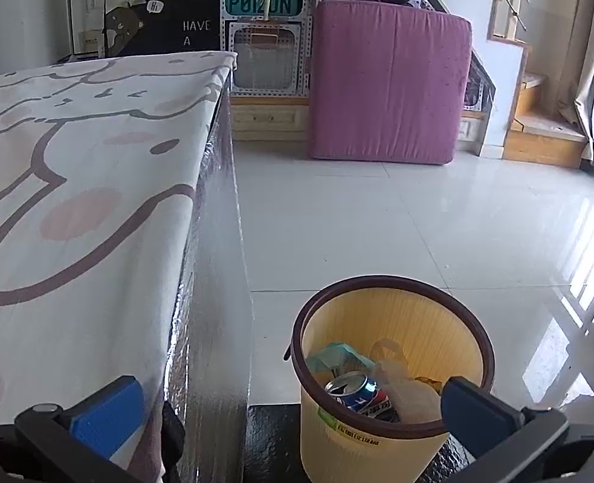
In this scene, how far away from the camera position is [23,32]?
1.813m

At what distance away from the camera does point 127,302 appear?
19.3cm

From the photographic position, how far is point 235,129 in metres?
2.255

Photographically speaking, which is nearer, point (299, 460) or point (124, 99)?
point (124, 99)

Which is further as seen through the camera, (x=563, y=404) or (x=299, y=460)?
(x=563, y=404)

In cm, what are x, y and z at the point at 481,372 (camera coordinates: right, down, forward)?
(22.3, 15.5, 49.6)

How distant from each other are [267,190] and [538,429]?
1835mm

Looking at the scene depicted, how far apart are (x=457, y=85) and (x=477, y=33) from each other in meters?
0.362

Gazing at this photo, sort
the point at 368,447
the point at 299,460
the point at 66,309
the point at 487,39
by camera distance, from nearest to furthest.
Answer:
the point at 66,309, the point at 368,447, the point at 299,460, the point at 487,39

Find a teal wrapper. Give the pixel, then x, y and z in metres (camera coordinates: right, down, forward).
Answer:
(333, 355), at (0.047, 0.145, 0.563)

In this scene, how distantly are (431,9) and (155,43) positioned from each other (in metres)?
1.364

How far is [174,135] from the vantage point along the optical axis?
13.95 inches

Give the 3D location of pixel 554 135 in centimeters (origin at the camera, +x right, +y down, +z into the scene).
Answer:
(151.6, -65.2, 230.8)

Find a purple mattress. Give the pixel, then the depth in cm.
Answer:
(387, 83), 194.3 cm

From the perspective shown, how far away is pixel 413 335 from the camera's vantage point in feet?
2.072

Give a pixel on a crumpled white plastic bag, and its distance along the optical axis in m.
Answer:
(408, 388), 0.557 m

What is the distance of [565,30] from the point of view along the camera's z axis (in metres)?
2.334

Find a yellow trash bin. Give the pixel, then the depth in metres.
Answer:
[414, 318], 0.618 metres

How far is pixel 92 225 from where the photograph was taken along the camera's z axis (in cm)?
24.4

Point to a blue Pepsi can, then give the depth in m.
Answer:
[357,394], 0.492 m

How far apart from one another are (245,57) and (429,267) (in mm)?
1318

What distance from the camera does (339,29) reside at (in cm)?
181.6
